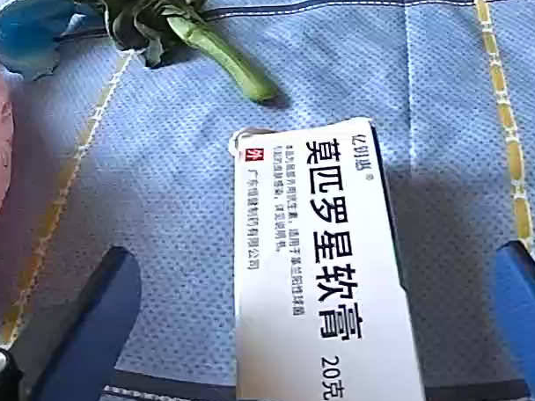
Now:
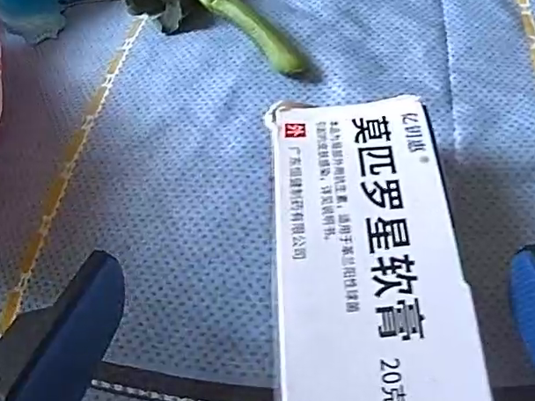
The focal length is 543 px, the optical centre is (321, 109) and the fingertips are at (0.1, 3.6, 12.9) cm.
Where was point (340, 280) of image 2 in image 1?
[288, 287]
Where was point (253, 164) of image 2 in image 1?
[225, 186]
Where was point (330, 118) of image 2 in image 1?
[286, 142]
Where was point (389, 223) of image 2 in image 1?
[334, 236]
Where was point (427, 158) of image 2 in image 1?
[372, 176]
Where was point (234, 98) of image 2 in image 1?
[209, 126]
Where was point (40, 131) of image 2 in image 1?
[36, 162]
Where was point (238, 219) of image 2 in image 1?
[211, 236]
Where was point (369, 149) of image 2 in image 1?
[319, 170]
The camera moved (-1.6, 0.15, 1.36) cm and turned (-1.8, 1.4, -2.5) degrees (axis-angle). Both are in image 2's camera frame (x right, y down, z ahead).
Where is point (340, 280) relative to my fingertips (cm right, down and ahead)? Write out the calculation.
Same point in image 1: (288, 287)
Lens distortion: small
Without the rotation = (288, 287) rotated by (1.8, -1.4, 2.5) degrees = (268, 267)
Parallax in x = 268 - 340 = -72 px
Pixels from centre = 268 - 321 = -53 px
Depth = (focal length * move right - pixels from centre * move ahead) / parallax = (543 * (-1.6) - (-53) * 1.36) / (-72) = (-868.8 - (-72.08)) / (-72) = -796.72 / (-72) = 11.1 cm
Right of the camera = (x - centre x) * depth / focal length = (340 - 321) * 11.1 / 543 = 0.4 cm
Down from the camera = (y - centre y) * depth / focal length = (280 - 109) * 11.1 / 543 = 3.5 cm
Offset = (right, down, depth) - fingertips = (0.4, 3.5, 11.1) - (0.1, 3.6, 12.9) = (0.3, -0.1, -1.8) cm
Is that point where the fingertips would close? yes
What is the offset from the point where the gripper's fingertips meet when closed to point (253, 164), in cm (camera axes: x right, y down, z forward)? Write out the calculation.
Same point in image 1: (225, 186)
Lens distortion: small
Without the rotation = (225, 186) rotated by (1.8, -1.4, 2.5) degrees = (209, 164)
Parallax in x = 209 - 253 = -44 px
Pixels from centre = 209 - 321 = -112 px
Depth = (focal length * move right - pixels from centre * move ahead) / parallax = (543 * (-1.6) - (-112) * 1.36) / (-44) = (-868.8 - (-152.32)) / (-44) = -716.48 / (-44) = 16.3 cm
Right of the camera = (x - centre x) * depth / focal length = (253 - 321) * 16.3 / 543 = -2.0 cm
Down from the camera = (y - centre y) * depth / focal length = (164 - 109) * 16.3 / 543 = 1.7 cm
Offset = (right, down, depth) - fingertips = (-2.0, 1.7, 16.3) - (0.1, 3.6, 12.9) = (-2.1, -1.9, 3.4) cm
Is that point where the fingertips would close? no
